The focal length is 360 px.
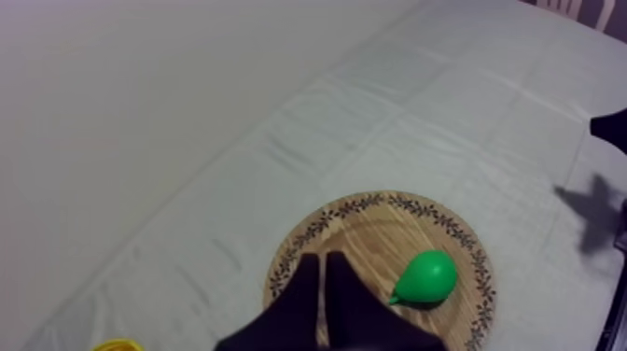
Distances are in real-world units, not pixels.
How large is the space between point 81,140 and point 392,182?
512 mm

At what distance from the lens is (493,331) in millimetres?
413

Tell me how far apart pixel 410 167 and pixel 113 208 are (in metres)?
0.526

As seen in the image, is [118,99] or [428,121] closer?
[118,99]

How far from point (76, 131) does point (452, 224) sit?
591 mm

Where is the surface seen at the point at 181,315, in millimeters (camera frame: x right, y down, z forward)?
(-211, 219, 524)

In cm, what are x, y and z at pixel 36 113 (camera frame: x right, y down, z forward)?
(-39.3, -9.3, 39.7)

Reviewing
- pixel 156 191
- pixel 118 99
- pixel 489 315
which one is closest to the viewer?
pixel 489 315

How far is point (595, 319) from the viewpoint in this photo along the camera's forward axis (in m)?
0.371

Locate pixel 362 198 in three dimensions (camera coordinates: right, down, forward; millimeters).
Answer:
(81, 32, 589)

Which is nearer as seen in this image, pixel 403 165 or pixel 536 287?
pixel 536 287

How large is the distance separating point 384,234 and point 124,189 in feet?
1.455

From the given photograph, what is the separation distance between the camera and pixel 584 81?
25.65 inches

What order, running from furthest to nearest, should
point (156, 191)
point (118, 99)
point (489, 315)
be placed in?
point (156, 191), point (118, 99), point (489, 315)

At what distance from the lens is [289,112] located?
76.4cm

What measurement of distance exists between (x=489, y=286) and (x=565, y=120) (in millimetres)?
410

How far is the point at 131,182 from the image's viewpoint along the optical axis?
1.879 feet

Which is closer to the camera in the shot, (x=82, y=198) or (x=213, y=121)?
(x=82, y=198)

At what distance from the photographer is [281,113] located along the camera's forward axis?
76.5 cm

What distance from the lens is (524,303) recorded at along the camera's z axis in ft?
1.388

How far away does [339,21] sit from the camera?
0.793 m

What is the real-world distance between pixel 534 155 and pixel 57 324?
0.941 m

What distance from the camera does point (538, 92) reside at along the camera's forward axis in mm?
659
